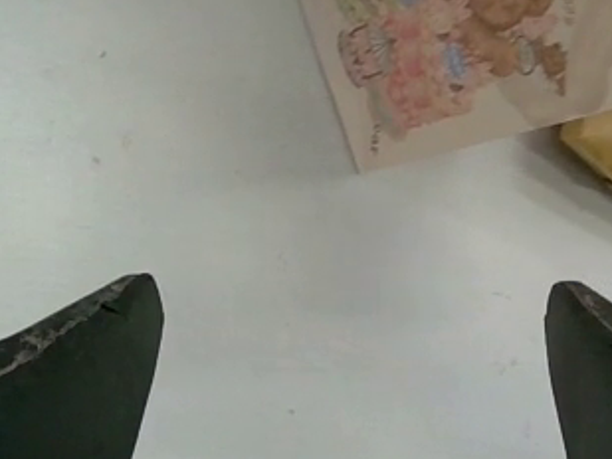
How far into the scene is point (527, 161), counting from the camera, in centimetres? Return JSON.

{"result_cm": 61.2}

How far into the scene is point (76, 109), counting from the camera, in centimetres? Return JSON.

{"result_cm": 39.3}

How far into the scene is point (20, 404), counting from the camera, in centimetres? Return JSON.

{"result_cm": 9.8}

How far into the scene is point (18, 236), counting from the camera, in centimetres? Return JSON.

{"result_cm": 37.0}

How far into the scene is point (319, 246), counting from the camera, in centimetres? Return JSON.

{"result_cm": 47.5}

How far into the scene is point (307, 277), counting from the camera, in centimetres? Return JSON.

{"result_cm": 46.7}

